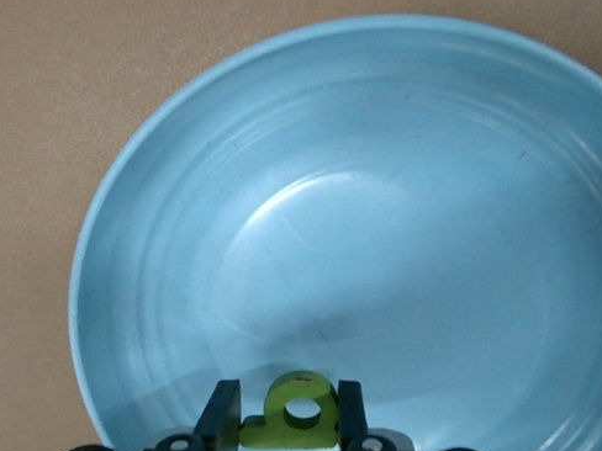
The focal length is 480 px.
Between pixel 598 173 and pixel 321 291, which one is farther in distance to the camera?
pixel 321 291

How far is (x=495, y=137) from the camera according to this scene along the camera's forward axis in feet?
0.478

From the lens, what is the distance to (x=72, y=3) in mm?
155

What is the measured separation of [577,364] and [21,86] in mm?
211

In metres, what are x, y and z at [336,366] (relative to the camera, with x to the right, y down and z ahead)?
(0.013, 0.051, 0.171)

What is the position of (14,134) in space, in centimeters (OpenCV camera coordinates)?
(-9.8, -3.1, 16.7)

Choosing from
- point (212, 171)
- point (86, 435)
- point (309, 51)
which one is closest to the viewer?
point (309, 51)

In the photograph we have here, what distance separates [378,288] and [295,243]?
32mm

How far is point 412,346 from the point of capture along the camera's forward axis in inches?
6.56

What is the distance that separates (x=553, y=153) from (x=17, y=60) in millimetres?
173

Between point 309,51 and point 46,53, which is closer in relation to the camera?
point 309,51

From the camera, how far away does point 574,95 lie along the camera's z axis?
12.5 cm

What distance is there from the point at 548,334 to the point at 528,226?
4.0 centimetres

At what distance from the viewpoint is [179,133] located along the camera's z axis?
0.141 m

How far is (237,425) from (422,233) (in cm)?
8.7

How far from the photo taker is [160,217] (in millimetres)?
158

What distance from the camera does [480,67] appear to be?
130mm

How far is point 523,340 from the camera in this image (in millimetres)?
162

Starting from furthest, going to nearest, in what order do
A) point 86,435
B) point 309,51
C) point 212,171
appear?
point 86,435 > point 212,171 > point 309,51

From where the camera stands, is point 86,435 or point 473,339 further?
point 86,435

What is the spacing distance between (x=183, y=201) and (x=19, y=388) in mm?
110

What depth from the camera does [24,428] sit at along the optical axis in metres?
0.196

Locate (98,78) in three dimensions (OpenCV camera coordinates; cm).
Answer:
(-6.6, -4.8, 16.0)
